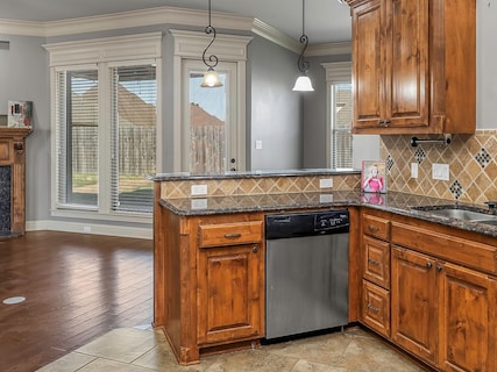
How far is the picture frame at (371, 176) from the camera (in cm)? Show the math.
Edge pixels: (373, 160), (373, 193)
Actual span ≈ 26.5 cm
Span in pixels = 193 - 160 = 33 px
Focal length ≈ 450 px
Depth = focal length · actual span / span in pixels = 450 · 26.5 / 33 = 361.4 cm
